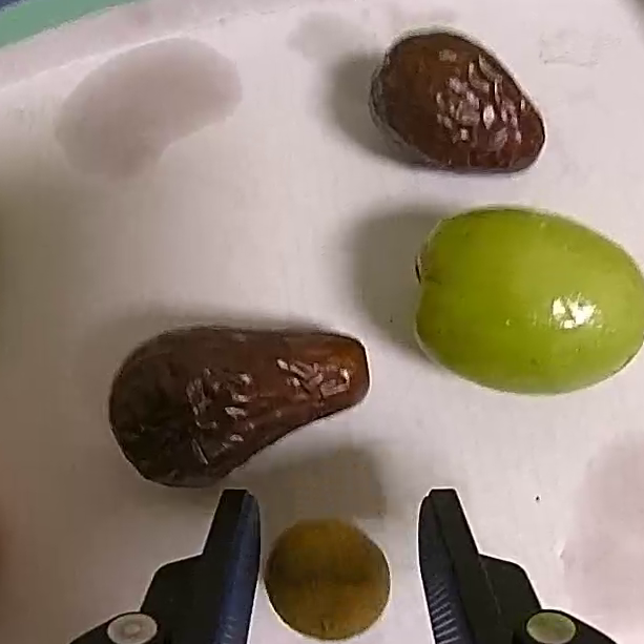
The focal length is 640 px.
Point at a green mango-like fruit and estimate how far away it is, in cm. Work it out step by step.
Position in the image: (532, 302)
Edges: (532, 392), (535, 212)
Size in pixels = sqrt((535 - 532)^2 + (392 - 212)^2) = 180 px
True size: about 3.7 cm
Distance from the camera = focal length * true size / size in pixels = 640 * 3.7 / 180 = 13.2 cm
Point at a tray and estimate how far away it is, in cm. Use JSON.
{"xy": [164, 136], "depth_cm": 18.0}
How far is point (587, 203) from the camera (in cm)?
16.1
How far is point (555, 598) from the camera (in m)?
0.137
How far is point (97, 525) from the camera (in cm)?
15.3
